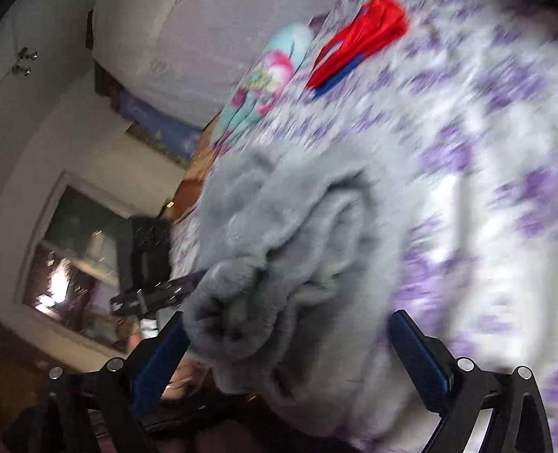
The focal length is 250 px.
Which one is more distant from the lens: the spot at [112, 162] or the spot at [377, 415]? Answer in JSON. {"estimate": "spot at [112, 162]"}
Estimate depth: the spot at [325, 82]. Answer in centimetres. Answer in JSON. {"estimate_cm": 36.3}
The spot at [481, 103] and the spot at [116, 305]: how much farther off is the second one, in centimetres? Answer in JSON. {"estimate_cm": 11.1}
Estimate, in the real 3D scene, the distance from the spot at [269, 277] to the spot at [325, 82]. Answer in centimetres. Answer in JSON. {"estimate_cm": 37.0}
